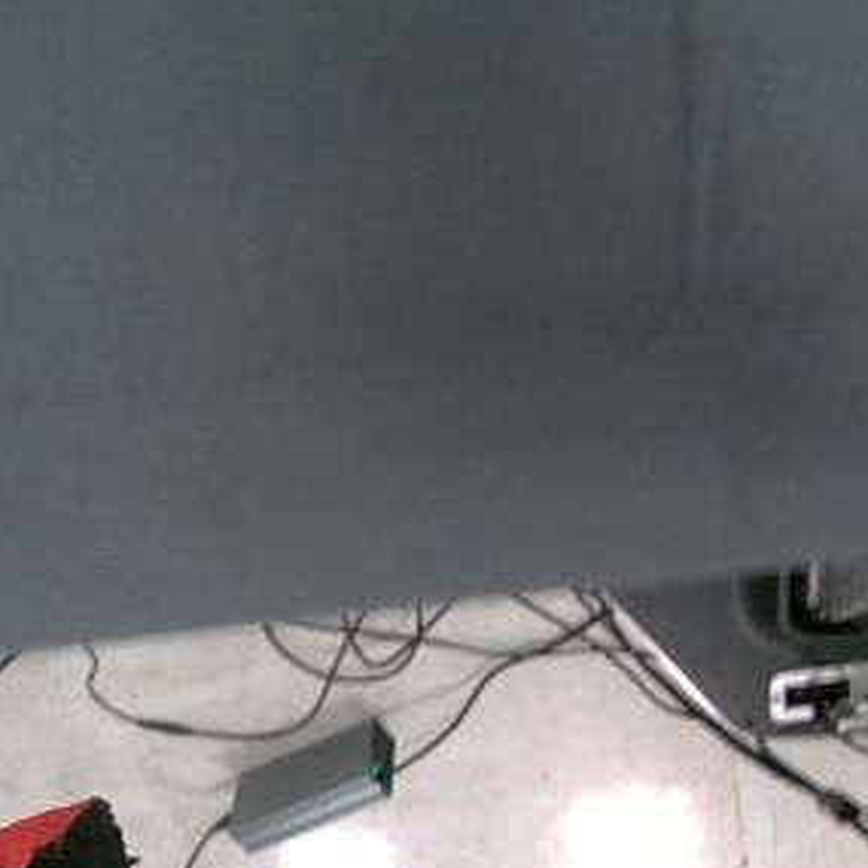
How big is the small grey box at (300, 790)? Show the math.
Physical size ≈ 21.9 cm
Edges: (222, 824), (393, 751)
Size in the image = √((393 − 222)² + (824 − 751)²) = 186 px
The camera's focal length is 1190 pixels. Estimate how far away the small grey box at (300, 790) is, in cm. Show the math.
Distance = focal length × physical size ÷ size in the image = 1190 × 21.9 ÷ 186 = 140.1 cm
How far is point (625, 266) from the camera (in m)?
0.211
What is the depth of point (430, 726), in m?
1.402
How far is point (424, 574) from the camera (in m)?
0.249
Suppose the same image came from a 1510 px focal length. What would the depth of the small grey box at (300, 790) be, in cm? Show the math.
Distance = focal length × physical size ÷ size in the image = 1510 × 21.9 ÷ 186 = 177.8 cm
